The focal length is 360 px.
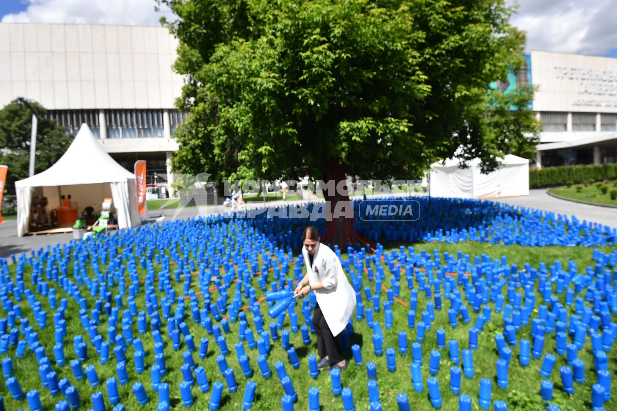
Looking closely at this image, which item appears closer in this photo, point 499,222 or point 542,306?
point 542,306

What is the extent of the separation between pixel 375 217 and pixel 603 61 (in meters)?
63.3

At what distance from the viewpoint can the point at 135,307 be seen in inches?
227

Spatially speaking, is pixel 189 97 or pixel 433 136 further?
pixel 189 97

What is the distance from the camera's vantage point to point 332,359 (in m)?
3.84

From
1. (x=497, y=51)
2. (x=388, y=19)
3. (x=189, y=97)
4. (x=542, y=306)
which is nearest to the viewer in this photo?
(x=542, y=306)

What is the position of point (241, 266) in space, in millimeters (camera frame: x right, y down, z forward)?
(-1368, 1242, 7395)

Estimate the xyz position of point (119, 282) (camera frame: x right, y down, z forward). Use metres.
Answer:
(-3.58, 1.46, 6.80)

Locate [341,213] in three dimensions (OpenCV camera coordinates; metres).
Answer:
(0.87, 0.20, 9.49)

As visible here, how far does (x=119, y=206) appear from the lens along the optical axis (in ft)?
47.8

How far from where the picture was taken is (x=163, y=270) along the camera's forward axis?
7.32 meters

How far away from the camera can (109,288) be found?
664 cm

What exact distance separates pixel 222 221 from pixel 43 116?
3268cm

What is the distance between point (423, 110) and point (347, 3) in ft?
12.2

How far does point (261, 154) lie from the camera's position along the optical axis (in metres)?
8.11

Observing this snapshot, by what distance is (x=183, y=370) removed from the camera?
373cm

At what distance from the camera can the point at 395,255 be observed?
7.85 meters

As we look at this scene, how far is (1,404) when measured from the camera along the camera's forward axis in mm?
3352

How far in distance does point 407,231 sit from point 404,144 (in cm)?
286

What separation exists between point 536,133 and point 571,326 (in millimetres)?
15256

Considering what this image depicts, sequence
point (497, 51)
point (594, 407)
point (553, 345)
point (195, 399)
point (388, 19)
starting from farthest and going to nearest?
point (497, 51)
point (388, 19)
point (553, 345)
point (195, 399)
point (594, 407)

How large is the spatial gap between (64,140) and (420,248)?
32.9 m

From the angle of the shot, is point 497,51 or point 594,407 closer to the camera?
point 594,407
